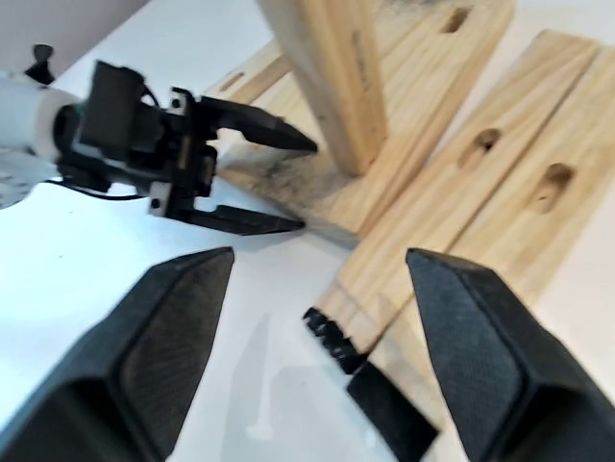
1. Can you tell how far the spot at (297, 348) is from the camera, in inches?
It's about 6.4 in away.
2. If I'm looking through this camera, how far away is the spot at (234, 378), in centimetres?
Around 16.9 cm.
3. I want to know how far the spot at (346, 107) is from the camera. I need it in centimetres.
Roughly 14.4 cm from the viewpoint.
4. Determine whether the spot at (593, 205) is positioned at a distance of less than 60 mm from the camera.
no
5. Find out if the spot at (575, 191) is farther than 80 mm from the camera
yes
